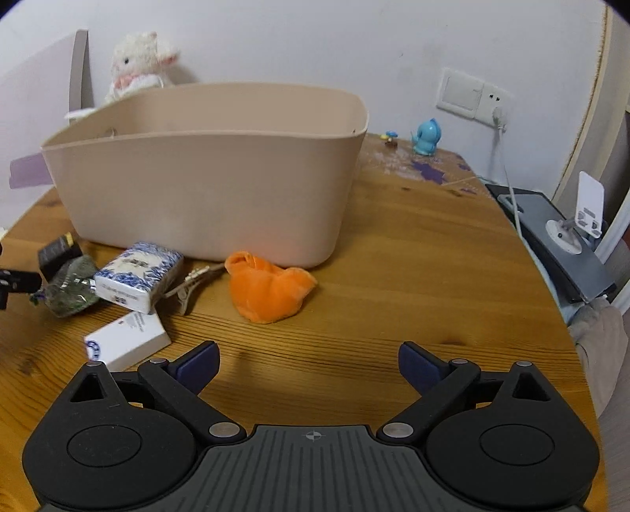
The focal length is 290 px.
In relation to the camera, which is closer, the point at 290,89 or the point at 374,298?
the point at 374,298

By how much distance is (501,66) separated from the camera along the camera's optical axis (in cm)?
38.7

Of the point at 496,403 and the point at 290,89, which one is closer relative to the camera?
the point at 496,403

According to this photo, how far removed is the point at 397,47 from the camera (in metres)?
0.410

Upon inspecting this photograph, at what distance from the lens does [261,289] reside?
0.198 meters

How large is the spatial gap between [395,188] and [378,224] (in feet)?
0.331

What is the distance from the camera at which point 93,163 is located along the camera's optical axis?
0.161m

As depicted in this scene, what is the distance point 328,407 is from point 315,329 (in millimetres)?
59

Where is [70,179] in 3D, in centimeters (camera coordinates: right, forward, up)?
(-20.5, 17.4, 8.2)

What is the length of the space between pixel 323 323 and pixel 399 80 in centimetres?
50.2

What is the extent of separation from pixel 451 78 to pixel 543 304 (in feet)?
1.490

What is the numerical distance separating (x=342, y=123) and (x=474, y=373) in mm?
300

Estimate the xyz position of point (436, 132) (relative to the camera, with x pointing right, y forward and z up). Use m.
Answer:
(0.220, 0.453, 0.258)

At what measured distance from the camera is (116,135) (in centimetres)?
27.9

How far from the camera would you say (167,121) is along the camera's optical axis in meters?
0.321

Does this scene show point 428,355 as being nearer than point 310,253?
Yes

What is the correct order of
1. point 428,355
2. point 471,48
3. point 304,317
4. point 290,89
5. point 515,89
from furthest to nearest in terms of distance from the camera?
1. point 515,89
2. point 471,48
3. point 290,89
4. point 304,317
5. point 428,355

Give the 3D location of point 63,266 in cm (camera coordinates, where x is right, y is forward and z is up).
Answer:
(-20.9, 17.9, 0.8)

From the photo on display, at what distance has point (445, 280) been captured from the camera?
0.257 meters

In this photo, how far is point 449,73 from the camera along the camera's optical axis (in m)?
0.426

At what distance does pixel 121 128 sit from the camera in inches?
11.17

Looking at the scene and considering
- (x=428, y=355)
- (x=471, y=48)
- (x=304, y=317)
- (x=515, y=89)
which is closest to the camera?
(x=428, y=355)

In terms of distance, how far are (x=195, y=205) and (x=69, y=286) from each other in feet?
0.407
